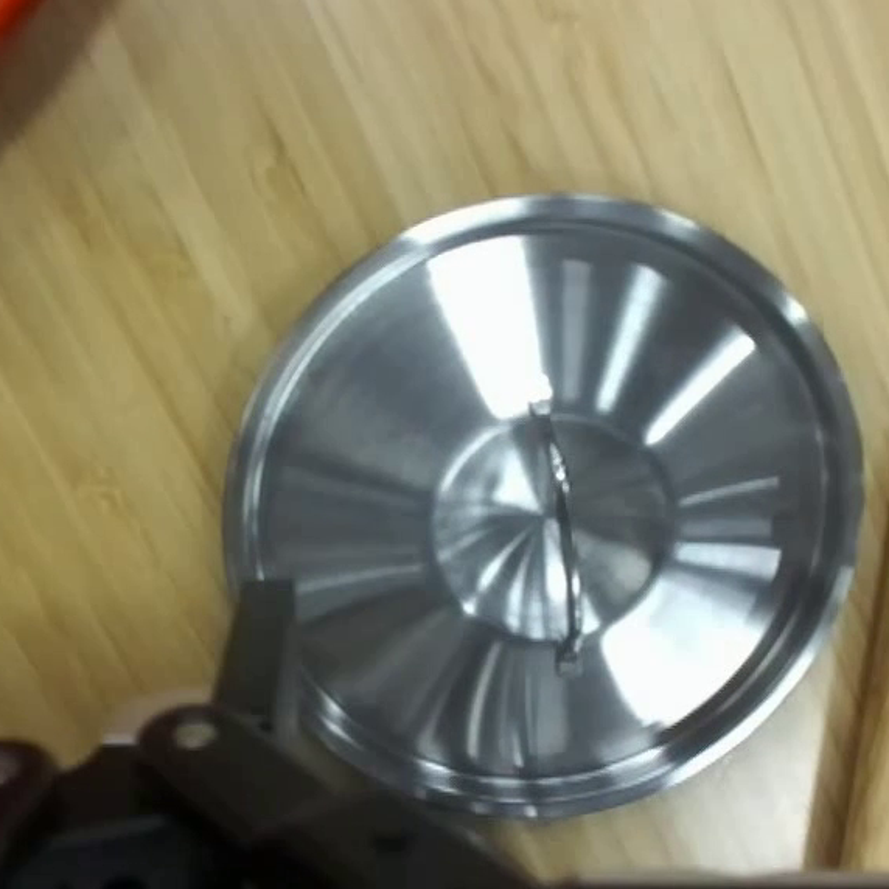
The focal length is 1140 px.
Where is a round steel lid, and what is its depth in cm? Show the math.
Location: (401, 510)
Edges: (268, 373), (822, 637)
Size in pixels = √((822 − 268)² + (637 − 373)²) = 614 px
Real size ≈ 12.0 cm
Distance from the camera = focal length × real size ÷ size in pixels = 1140 × 12.0 ÷ 614 = 22.3 cm
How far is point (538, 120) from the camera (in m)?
0.204
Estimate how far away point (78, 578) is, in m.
0.219
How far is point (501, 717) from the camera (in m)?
0.225
